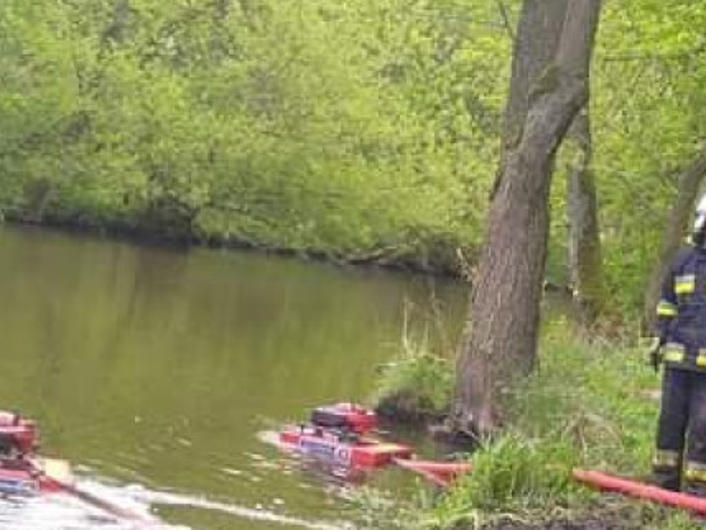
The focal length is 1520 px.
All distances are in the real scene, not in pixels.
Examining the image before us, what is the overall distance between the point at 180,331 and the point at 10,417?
10.3 m

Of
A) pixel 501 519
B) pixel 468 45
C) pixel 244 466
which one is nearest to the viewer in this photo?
pixel 501 519

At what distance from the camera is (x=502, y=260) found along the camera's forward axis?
1334cm

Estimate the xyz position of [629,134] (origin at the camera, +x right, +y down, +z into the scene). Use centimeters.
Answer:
(401, -189, 2215)

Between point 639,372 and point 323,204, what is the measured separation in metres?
22.9

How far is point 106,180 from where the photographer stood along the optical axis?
116ft

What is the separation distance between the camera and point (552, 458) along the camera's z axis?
1058 cm

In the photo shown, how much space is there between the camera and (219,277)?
2996 centimetres

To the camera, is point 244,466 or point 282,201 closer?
point 244,466

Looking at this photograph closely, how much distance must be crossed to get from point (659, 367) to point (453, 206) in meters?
27.8

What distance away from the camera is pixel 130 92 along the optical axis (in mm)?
35035

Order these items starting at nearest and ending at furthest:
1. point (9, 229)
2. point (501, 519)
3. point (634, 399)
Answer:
1. point (501, 519)
2. point (634, 399)
3. point (9, 229)

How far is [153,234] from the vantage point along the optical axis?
38.4 m

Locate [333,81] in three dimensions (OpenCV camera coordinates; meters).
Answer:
(-0.47, -4.42, 37.09)

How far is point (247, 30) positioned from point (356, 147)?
4309 millimetres

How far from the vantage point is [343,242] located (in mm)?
40771

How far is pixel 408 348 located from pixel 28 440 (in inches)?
245

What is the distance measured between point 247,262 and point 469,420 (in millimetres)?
22530

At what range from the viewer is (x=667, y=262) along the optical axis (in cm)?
2109

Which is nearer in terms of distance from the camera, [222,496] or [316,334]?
[222,496]

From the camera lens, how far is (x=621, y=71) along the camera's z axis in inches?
882

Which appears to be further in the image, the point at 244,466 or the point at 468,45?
the point at 468,45

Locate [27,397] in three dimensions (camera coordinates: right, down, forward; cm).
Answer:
(-283, 115, 1321)
